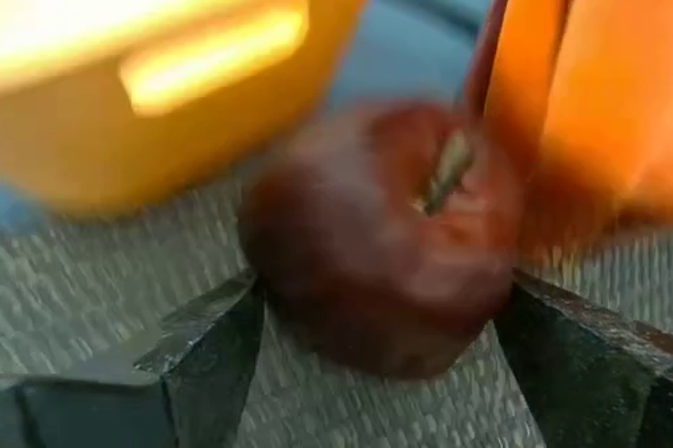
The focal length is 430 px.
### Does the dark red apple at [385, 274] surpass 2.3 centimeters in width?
Yep.

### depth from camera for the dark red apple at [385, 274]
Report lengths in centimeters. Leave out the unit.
8.2

